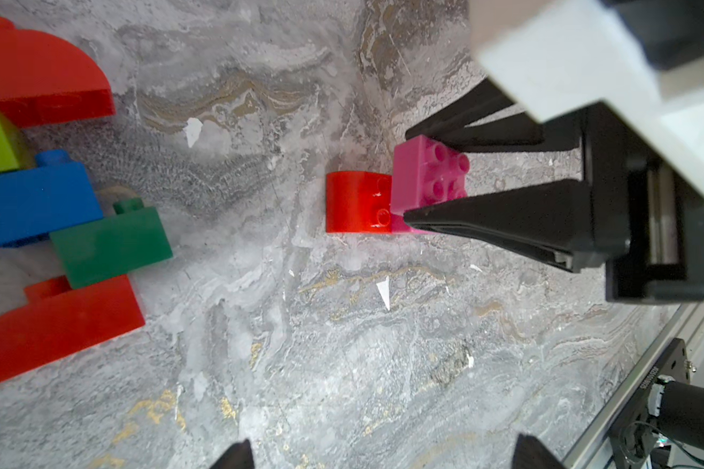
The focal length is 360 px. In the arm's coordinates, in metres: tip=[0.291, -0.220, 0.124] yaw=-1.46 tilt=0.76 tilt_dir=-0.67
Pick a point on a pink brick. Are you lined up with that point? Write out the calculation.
Pink brick: at (431, 168)
Going straight down, the gripper lands at: (268, 363)
Gap right in the picture: about 0.055 m
Gap up in the picture: about 0.088 m
Picture right, in the arm's axes = (cos(yaw), sin(yaw)) = (cos(-1.46), sin(-1.46)) = (0.111, -0.994)
Picture up, in the arm's axes = (-sin(yaw), cos(yaw)) = (0.994, 0.111)
Move = gap right * picture right + gap up * picture up = 0.055 * (0.111, -0.994) + 0.088 * (0.994, 0.111) = (0.094, -0.045) m
New position = tip + move = (0.291, -0.220) + (0.094, -0.045) = (0.385, -0.265) m
Length of the move = sqrt(0.094^2 + (-0.045)^2) = 0.104 m
Lined up (within 0.02 m)? 0.104 >= 0.02, so no
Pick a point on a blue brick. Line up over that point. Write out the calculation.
Blue brick: at (24, 204)
Going straight down, the gripper lands at: (268, 363)
Gap right in the picture: about -0.086 m
Gap up in the picture: about 0.066 m
Picture right, in the arm's axes = (cos(yaw), sin(yaw)) = (cos(-1.46), sin(-1.46)) = (0.111, -0.994)
Picture up, in the arm's axes = (-sin(yaw), cos(yaw)) = (0.994, 0.111)
Move = gap right * picture right + gap up * picture up = -0.086 * (0.111, -0.994) + 0.066 * (0.994, 0.111) = (0.056, 0.093) m
New position = tip + move = (0.291, -0.220) + (0.056, 0.093) = (0.347, -0.127) m
Length of the move = sqrt(0.056^2 + 0.093^2) = 0.109 m
Lined up to begin with (within 0.02 m)? 0.109 >= 0.02, so no
